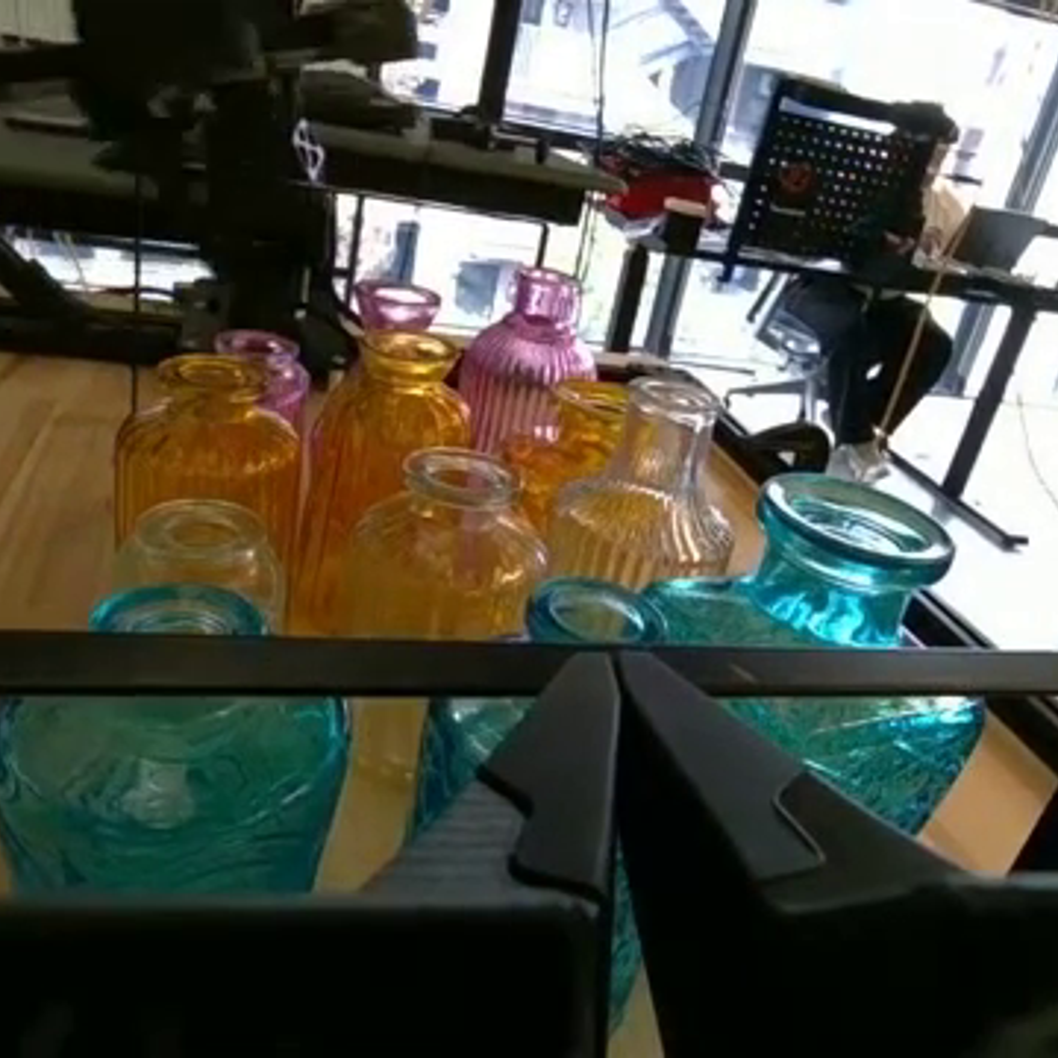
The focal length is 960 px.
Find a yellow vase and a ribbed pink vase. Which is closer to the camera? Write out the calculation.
Yellow vase: pixel (201, 451), depth ≈ 31.2 cm
Ribbed pink vase: pixel (527, 354), depth ≈ 41.7 cm
Comparison: 31.2 < 41.7
Answer: yellow vase
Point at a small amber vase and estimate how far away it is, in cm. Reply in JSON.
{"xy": [389, 415], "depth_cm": 34.4}
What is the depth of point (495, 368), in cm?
41.6
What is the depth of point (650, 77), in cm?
351.4
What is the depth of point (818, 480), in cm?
24.5
